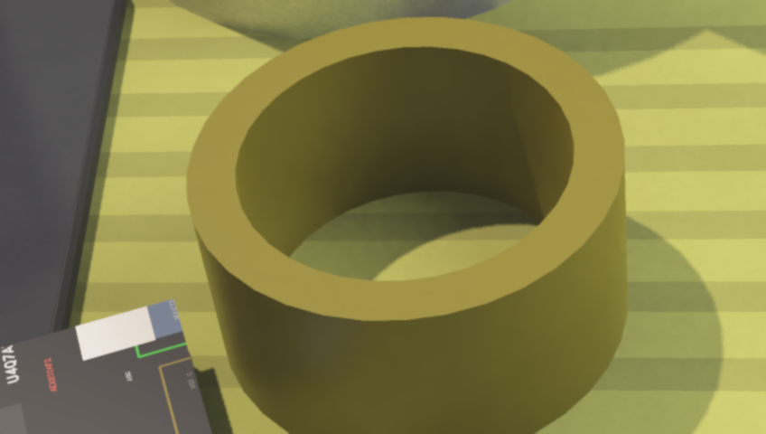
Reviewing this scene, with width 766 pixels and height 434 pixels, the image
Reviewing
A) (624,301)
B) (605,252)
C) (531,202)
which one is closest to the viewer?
(605,252)

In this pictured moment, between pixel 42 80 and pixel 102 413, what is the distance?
13.4 cm

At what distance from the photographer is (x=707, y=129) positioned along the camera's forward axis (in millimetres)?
475

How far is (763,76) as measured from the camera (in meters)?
0.487

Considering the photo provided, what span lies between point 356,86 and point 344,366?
0.083m

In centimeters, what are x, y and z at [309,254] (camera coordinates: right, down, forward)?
(-1.8, 0.9, 45.8)

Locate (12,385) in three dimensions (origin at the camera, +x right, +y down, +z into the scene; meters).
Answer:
(-0.083, 0.038, 0.413)

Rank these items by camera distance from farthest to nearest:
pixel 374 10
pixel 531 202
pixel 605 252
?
pixel 374 10, pixel 531 202, pixel 605 252

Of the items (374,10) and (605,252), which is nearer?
(605,252)

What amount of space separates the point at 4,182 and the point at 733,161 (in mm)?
188

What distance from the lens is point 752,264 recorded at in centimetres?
44.0

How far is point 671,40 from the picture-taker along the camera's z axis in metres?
0.501

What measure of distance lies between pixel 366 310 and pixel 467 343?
2.3 centimetres

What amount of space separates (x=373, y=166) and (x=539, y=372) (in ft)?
0.283

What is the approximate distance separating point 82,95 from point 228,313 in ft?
0.385

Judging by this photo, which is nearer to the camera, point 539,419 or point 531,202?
point 539,419

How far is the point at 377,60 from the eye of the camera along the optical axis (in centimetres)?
43.8

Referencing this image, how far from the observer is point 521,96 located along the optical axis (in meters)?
0.432

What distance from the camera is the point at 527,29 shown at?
0.511 m

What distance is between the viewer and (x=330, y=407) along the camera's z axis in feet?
1.315

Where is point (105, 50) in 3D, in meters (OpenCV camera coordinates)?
(-0.078, -0.047, 0.512)

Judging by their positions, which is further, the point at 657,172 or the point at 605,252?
the point at 657,172

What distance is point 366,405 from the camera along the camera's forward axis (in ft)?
1.299
